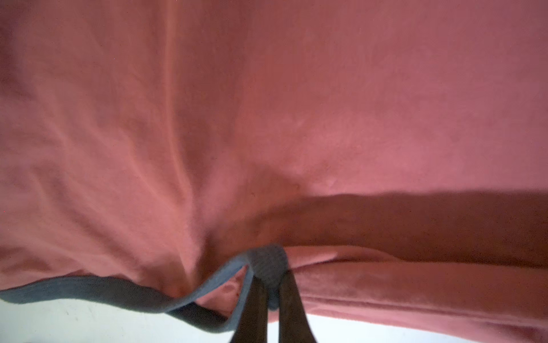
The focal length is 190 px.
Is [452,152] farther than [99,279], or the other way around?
[99,279]

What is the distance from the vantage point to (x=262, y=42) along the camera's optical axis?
9.1 centimetres

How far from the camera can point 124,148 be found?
111 mm

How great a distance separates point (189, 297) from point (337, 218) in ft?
0.39

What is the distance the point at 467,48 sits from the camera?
79 millimetres

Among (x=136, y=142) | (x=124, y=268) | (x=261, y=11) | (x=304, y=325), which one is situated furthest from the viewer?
(x=124, y=268)

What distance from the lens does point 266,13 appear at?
8.5cm

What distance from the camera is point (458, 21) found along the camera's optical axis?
2.96 inches

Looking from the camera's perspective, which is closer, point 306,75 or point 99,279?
point 306,75

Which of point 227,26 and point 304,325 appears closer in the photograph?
point 304,325

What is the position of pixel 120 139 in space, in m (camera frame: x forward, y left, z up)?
(0.110, 0.088, 0.017)

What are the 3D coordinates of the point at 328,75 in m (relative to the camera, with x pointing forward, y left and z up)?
(0.090, -0.026, 0.043)

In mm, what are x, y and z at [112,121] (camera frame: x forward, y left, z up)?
(107, 91, 26)

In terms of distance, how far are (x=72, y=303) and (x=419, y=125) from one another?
1.009ft

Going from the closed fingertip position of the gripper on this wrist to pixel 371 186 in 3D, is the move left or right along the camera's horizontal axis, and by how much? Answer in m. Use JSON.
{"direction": "right", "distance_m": 0.056}

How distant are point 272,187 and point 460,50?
104 millimetres

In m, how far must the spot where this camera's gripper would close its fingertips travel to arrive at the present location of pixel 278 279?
0.01

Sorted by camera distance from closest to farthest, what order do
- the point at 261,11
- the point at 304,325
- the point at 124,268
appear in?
the point at 304,325 < the point at 261,11 < the point at 124,268

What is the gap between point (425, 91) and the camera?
86 mm

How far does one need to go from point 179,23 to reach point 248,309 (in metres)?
0.12

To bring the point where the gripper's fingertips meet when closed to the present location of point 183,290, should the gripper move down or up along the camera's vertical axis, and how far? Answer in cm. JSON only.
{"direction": "down", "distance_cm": 4.0}

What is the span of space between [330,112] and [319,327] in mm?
173

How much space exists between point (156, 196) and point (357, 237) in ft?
0.42

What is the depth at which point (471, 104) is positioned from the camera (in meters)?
0.09

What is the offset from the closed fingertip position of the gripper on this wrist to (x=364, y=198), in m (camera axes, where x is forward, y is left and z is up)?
(0.017, -0.054, 0.036)

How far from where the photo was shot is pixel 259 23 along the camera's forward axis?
88 mm

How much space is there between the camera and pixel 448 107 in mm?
86
